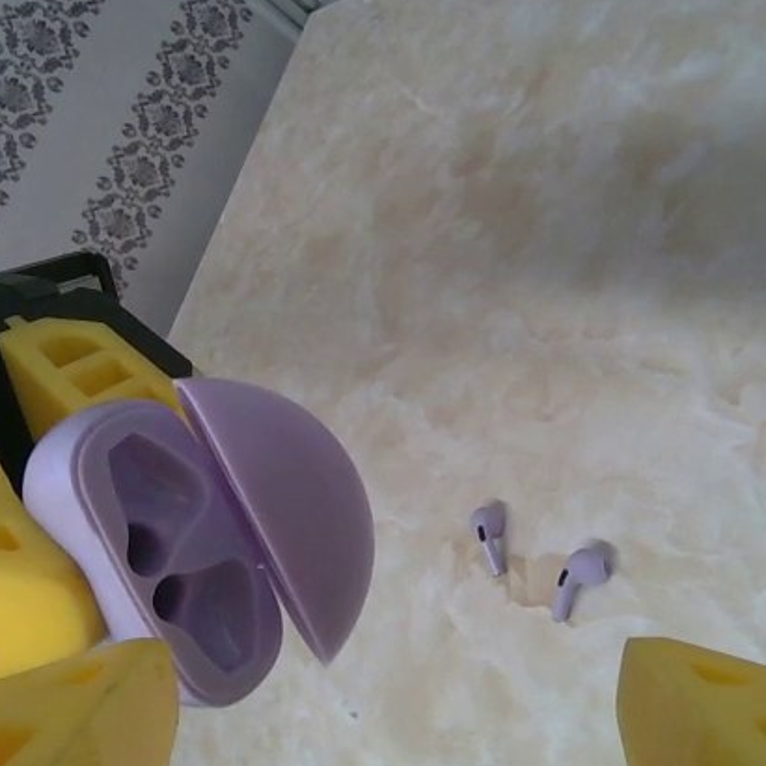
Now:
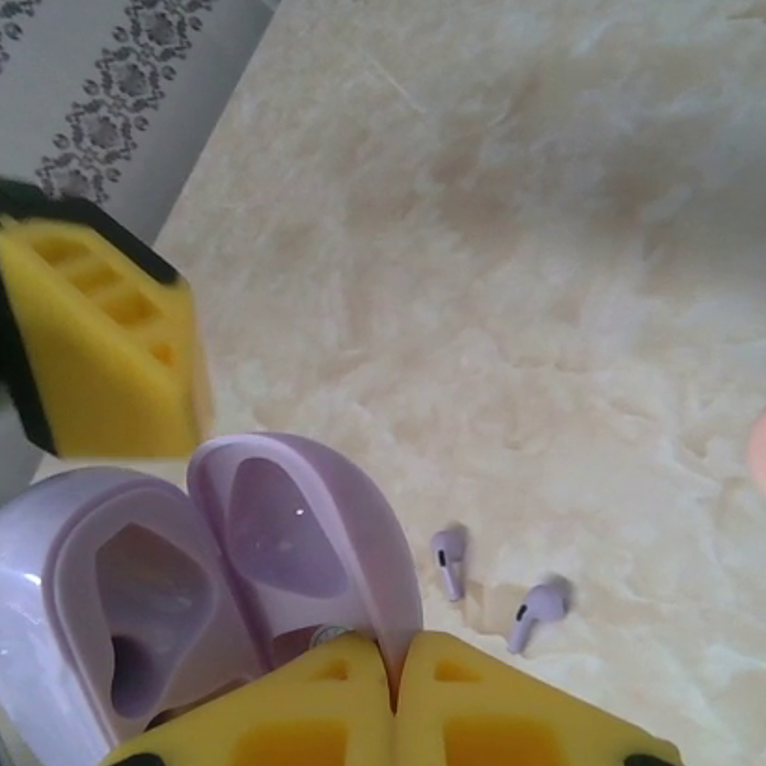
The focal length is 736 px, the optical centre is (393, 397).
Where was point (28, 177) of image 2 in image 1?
[75, 223]
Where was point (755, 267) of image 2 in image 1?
out of view
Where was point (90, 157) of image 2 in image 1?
[132, 196]
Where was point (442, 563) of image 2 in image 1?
[483, 540]
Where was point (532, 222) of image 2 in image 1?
[551, 201]
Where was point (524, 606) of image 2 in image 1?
[565, 572]
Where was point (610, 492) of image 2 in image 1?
[645, 451]
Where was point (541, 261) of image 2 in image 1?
[562, 236]
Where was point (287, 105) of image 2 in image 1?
[313, 126]
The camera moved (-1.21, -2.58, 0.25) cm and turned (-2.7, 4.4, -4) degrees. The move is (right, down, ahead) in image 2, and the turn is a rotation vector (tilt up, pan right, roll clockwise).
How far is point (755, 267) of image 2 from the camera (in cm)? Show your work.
In image 1: out of view, so can't triangulate
Depth by eye ≈ 30.6 cm
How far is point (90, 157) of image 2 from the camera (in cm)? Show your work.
In image 1: (132, 196)
Lens distortion: small
Corrected for the turn = (132, 196) rotated by (2.7, -4.4, 4) degrees = (79, 131)
Parallax in y = 131 - 157 = -26 px
Pixels from centre = 131 - 397 = -266 px
Depth = (focal length · move down - pixels from centre · move ahead) / parallax = (736 · (-2.58) - (-266) · 0.25) / (-26) = (-1898.88 - (-66.5)) / (-26) = -1832.38 / (-26) = 70.5 cm
